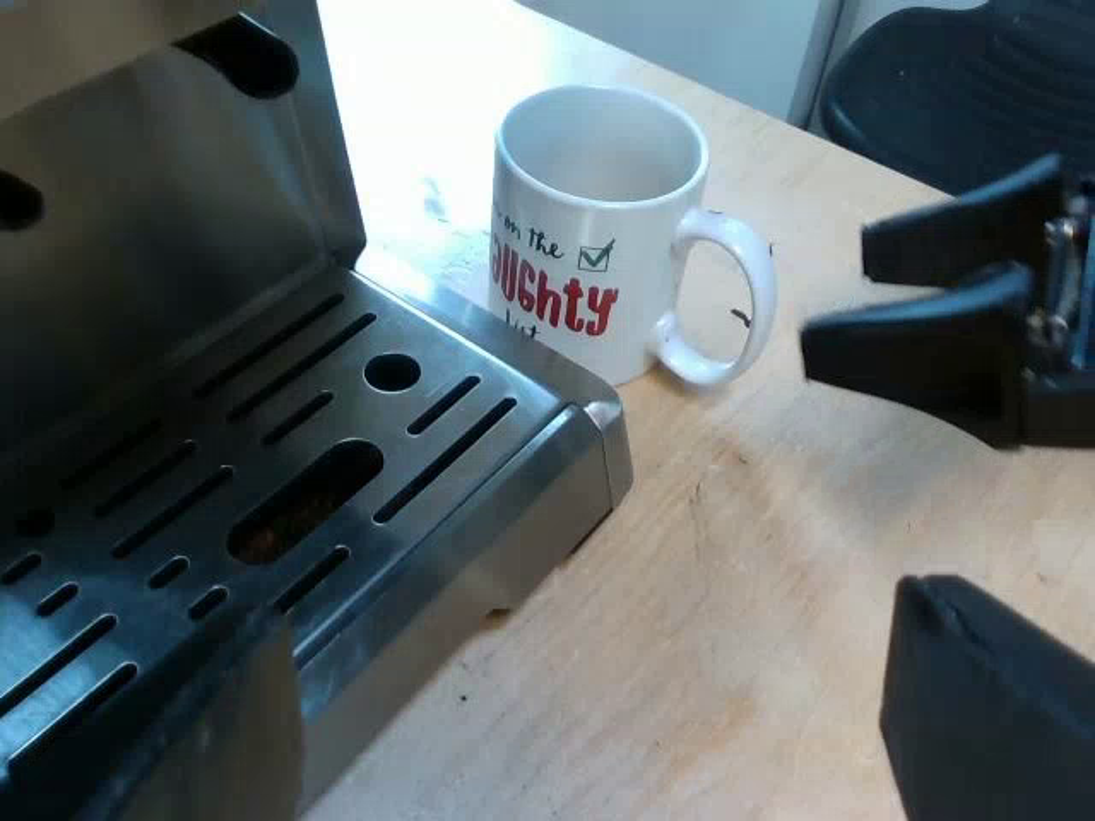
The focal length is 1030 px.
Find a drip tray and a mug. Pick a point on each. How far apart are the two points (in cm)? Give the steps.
Drip tray: pixel (428, 428), depth ≈ 33.1 cm
Mug: pixel (591, 223), depth ≈ 36.4 cm
Difference in the image plane ≈ 9.0 cm
Depth difference = 36.4 − 33.1 = 3.3 cm
Distance = √(difference in the image plane² + depth difference²) = √(9.0² + 3.3²) = 9.6 cm
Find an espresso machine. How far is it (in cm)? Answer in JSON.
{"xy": [171, 223], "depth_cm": 31.3}
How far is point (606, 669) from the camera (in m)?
0.345
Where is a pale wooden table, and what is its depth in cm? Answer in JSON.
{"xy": [753, 565], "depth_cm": 38.0}
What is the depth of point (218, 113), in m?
0.307
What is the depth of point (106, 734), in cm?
8.7
